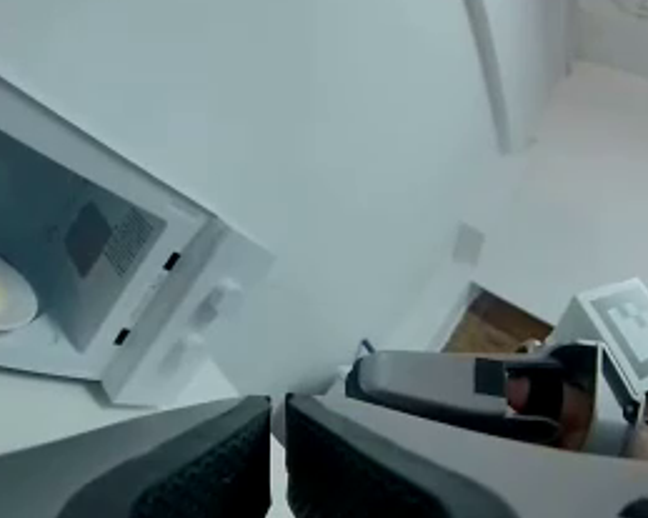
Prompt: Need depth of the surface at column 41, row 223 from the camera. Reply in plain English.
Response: Close to 470 mm.

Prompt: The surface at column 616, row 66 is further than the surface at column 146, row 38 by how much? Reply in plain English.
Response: I'd say 1326 mm.

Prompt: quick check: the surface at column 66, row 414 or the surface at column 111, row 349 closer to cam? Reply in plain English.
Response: The surface at column 66, row 414.

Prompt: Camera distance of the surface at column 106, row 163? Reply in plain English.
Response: Approximately 276 mm.

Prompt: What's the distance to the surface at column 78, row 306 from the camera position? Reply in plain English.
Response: The surface at column 78, row 306 sits about 381 mm away.

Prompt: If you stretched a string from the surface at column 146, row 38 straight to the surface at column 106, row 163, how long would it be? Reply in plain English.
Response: My estimate is 439 mm.

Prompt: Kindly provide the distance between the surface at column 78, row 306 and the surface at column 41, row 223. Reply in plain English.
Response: 196 mm

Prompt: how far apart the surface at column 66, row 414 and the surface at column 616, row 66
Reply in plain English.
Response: Looks like 2925 mm.

